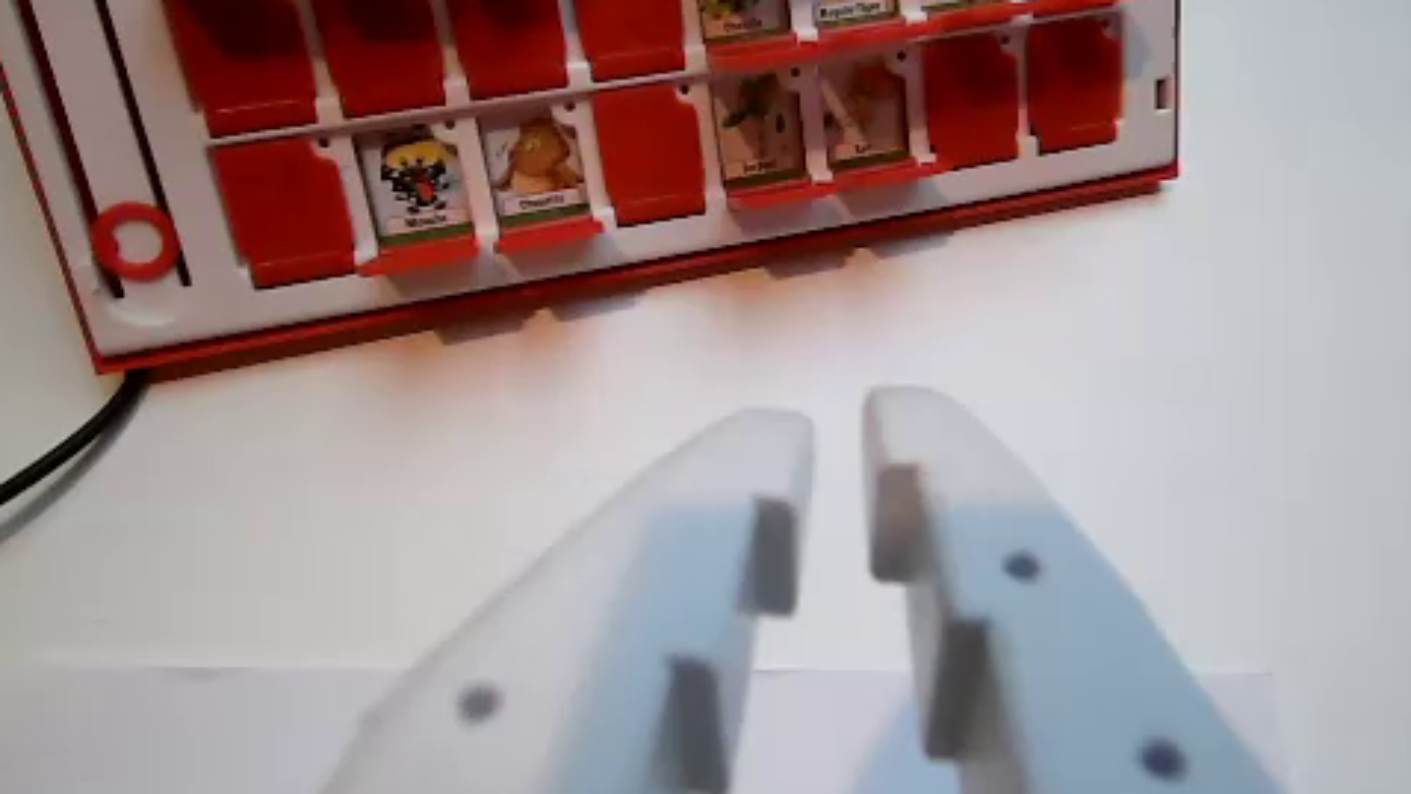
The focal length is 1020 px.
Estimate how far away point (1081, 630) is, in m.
0.073
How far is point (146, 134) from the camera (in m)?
0.250
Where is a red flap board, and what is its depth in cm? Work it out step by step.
Pixel: (284, 202)
Edge pixels: (272, 144), (300, 282)
Apparent size = √((300 - 272)² + (282 - 144)²) = 141 px
Physical size ≈ 3.6 cm
Distance = focal length · physical size / apparent size = 1020 · 3.6 / 141 = 26.0 cm
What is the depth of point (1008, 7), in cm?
28.3
